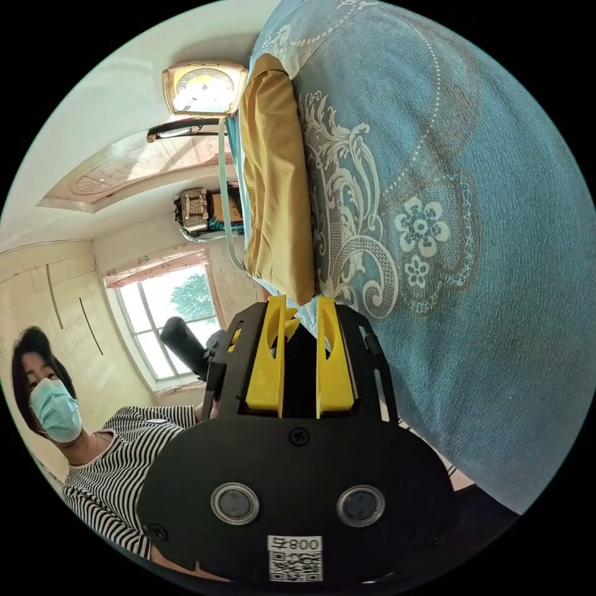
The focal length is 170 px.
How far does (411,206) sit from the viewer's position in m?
0.094

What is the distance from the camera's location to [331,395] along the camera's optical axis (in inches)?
2.47

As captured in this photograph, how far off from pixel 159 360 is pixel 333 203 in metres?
4.093

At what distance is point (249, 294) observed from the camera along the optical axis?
9.830ft

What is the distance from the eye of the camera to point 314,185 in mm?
194

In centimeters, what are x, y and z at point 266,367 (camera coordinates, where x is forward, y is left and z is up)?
(7.2, 1.5, -2.9)

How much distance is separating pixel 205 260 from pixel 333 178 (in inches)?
110.65

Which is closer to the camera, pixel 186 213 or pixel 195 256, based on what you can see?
pixel 186 213

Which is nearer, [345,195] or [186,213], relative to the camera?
[345,195]

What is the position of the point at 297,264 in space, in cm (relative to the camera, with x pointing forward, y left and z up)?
(21.8, 0.4, 4.9)

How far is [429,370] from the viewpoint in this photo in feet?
0.334

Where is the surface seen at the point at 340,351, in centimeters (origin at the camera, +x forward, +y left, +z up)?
(8.0, -1.9, -2.3)

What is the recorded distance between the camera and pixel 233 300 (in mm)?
2914

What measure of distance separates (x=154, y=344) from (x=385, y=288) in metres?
3.924

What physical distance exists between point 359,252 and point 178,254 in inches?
113.42

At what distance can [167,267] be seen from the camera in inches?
86.56

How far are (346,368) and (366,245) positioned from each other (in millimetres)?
115

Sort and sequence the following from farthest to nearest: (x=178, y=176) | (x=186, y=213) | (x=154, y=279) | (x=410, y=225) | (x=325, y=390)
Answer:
(x=154, y=279)
(x=186, y=213)
(x=178, y=176)
(x=410, y=225)
(x=325, y=390)

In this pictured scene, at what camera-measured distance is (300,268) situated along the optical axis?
221 millimetres

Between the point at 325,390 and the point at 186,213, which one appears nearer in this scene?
the point at 325,390

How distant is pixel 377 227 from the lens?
0.424ft

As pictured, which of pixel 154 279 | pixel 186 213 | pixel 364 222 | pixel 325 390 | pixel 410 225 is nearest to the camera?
pixel 325 390

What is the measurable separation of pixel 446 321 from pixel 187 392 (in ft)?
13.650
